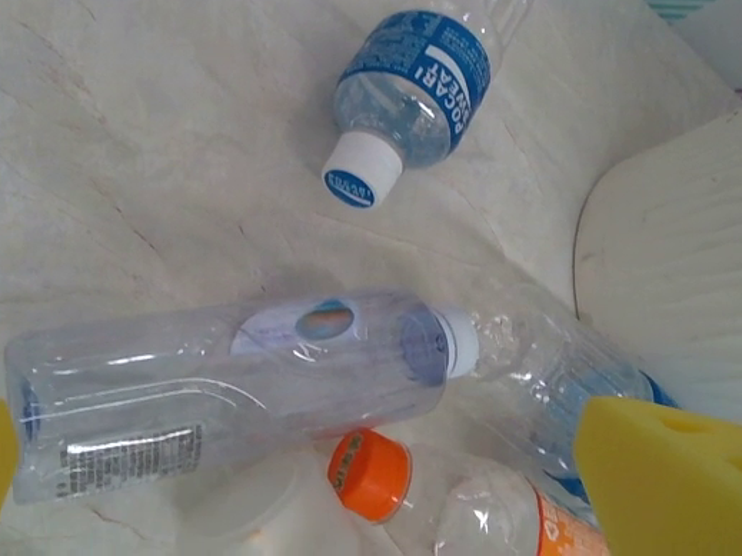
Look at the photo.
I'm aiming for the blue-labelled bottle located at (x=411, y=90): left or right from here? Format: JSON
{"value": "right"}
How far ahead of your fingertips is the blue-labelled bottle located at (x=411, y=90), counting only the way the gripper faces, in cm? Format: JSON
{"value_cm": 16.9}
